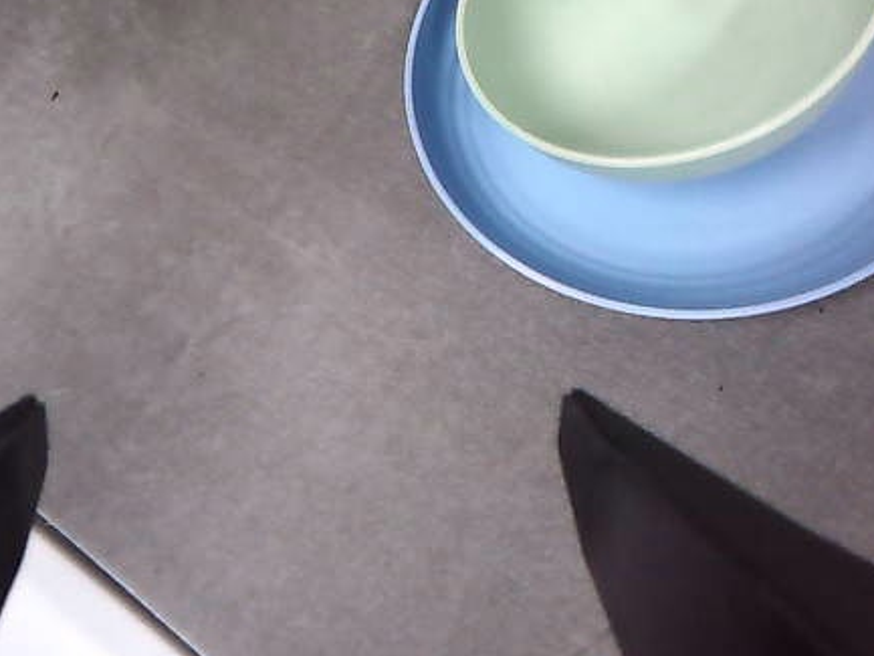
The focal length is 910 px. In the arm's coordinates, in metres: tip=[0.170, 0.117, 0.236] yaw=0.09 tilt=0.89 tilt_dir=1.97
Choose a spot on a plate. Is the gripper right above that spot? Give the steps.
Plate: at (786, 229)
Spot straight below the gripper: (526, 567)
Error right in the picture ~ 0.101 m
Error up in the picture ~ 0.106 m
Picture right, in the arm's axes = (cos(yaw), sin(yaw)) = (cos(0.09), sin(0.09)) = (0.996, 0.090)
Picture up, in the arm's axes = (-sin(yaw), cos(yaw)) = (-0.090, 0.996)
Move = error right * picture right + error up * picture up = 0.101 * (0.996, 0.090) + 0.106 * (-0.090, 0.996) = (0.091, 0.115) m
Goal = tip + move = (0.170, 0.117) + (0.091, 0.115) = (0.261, 0.232) m
Length of the move = sqrt(0.091**2 + 0.115**2) = 0.147 m
Lined up (within 0.02 m)? 0.147 >= 0.02, so no
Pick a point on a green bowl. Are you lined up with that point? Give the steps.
Green bowl: at (665, 41)
Spot straight below the gripper: (526, 567)
Error right in the picture ~ 0.074 m
Error up in the picture ~ 0.182 m
Picture right, in the arm's axes = (cos(yaw), sin(yaw)) = (cos(0.09), sin(0.09)) = (0.996, 0.090)
Picture up, in the arm's axes = (-sin(yaw), cos(yaw)) = (-0.090, 0.996)
Move = error right * picture right + error up * picture up = 0.074 * (0.996, 0.090) + 0.182 * (-0.090, 0.996) = (0.057, 0.188) m
Goal = tip + move = (0.170, 0.117) + (0.057, 0.188) = (0.227, 0.305) m
Length of the move = sqrt(0.057**2 + 0.188**2) = 0.196 m
Lined up (within 0.02 m)? 0.196 >= 0.02, so no
